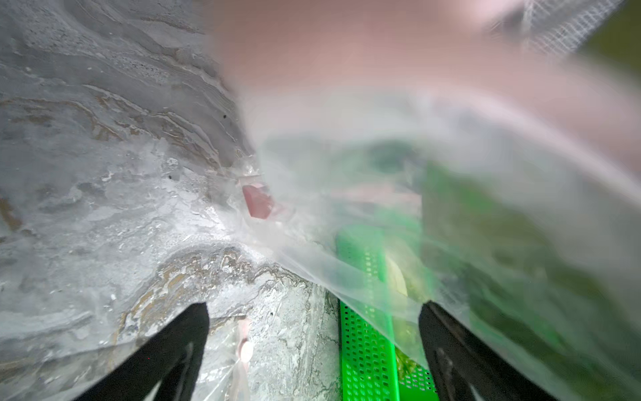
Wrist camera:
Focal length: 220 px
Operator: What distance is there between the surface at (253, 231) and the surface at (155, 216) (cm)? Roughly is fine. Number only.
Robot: 10
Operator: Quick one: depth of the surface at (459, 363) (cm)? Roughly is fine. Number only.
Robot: 7
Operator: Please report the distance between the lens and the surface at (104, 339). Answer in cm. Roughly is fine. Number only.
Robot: 15
